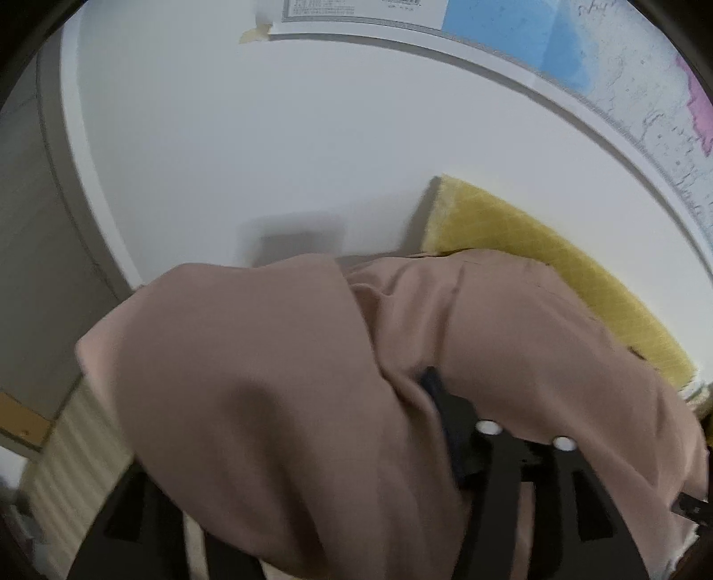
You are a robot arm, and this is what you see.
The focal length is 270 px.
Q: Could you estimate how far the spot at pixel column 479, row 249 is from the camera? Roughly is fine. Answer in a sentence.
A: Along the camera's viewing axis, the spot at pixel column 479, row 249 is 7 inches out.
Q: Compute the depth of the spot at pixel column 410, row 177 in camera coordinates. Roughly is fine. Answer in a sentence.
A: The distance between the lens and the spot at pixel column 410, row 177 is 8 inches.
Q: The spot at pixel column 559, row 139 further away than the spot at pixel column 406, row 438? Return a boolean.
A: true
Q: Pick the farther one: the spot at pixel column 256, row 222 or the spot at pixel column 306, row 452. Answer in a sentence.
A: Of the pair the spot at pixel column 256, row 222 and the spot at pixel column 306, row 452, the one farther out is the spot at pixel column 256, row 222.
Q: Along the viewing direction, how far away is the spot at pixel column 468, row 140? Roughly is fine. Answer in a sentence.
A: The picture puts the spot at pixel column 468, row 140 at a depth of 6 inches.
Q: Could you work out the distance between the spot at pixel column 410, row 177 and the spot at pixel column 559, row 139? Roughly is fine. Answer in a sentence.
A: The vector from the spot at pixel column 410, row 177 to the spot at pixel column 559, row 139 has a length of 5 inches.
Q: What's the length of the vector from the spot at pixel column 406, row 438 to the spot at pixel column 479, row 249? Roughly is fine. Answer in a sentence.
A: In the real scene, the spot at pixel column 406, row 438 and the spot at pixel column 479, row 249 are separated by 6 inches, point to point.
